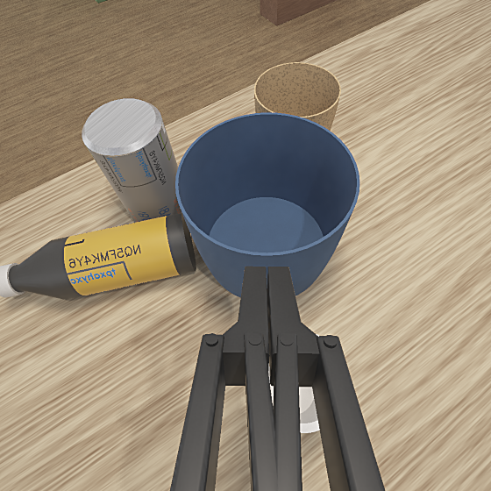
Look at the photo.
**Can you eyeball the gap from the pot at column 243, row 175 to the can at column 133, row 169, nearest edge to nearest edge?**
Around 1 inch

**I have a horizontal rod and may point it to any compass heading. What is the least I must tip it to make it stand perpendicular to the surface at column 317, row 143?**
Around 1 degree

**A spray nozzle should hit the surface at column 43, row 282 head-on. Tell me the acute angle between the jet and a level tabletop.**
Around 36 degrees

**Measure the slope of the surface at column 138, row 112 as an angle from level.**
Around 0 degrees

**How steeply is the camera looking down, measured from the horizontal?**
Around 61 degrees

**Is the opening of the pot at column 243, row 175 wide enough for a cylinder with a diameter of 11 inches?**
No

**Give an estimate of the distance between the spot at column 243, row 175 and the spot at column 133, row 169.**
Around 4 inches

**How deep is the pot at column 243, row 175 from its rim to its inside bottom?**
Around 4 inches

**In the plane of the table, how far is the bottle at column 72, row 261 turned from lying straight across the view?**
Around 12 degrees

